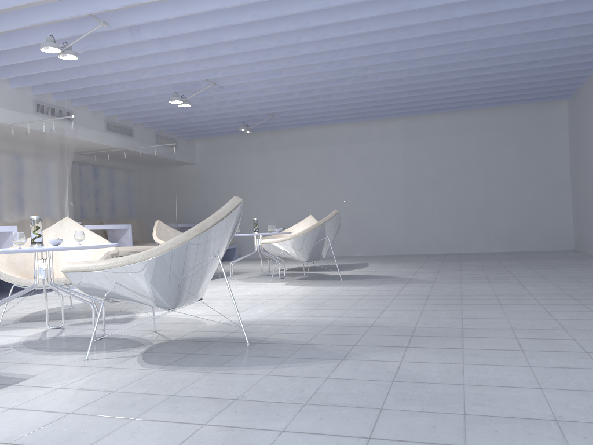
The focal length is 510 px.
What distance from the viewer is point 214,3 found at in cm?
432

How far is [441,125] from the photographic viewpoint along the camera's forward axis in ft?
30.4

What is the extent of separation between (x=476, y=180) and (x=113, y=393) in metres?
8.26

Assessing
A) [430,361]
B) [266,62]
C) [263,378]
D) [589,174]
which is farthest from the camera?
[589,174]

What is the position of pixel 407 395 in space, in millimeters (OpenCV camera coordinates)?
(375, 585, 1737)

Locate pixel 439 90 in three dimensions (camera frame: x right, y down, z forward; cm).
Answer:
(209, -193, 748)

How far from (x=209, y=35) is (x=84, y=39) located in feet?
4.13

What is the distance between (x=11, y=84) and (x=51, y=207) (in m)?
1.70

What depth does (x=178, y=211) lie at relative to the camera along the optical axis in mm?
10887

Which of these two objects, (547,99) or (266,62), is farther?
(547,99)

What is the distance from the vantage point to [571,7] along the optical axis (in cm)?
476

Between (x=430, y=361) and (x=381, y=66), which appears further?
(x=381, y=66)

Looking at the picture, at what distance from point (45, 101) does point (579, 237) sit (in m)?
8.19

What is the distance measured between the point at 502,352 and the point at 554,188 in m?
7.41

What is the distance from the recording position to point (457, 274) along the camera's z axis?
5.51 meters

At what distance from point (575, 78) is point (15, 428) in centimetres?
789

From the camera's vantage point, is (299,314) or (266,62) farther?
(266,62)

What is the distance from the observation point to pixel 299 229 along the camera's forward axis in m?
7.34

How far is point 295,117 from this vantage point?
8880 mm

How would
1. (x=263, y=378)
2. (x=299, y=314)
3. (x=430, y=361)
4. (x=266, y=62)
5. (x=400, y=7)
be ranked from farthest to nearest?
(x=266, y=62) > (x=400, y=7) > (x=299, y=314) > (x=430, y=361) > (x=263, y=378)

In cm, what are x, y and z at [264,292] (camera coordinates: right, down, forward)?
(-29, 64, 474)

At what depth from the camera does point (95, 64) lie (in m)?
5.95

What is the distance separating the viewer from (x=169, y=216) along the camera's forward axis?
8.02 metres
